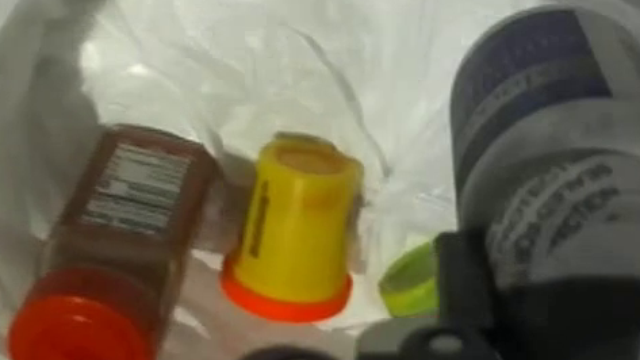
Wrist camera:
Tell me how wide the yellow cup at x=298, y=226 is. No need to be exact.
The breadth of the yellow cup at x=298, y=226 is about 42 mm.
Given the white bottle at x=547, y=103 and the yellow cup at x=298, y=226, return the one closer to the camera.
Weighing the white bottle at x=547, y=103 against the yellow cup at x=298, y=226 for camera distance, the nearer is the white bottle.
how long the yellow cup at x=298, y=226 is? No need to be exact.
At its longest, the yellow cup at x=298, y=226 measures roughly 70 mm.
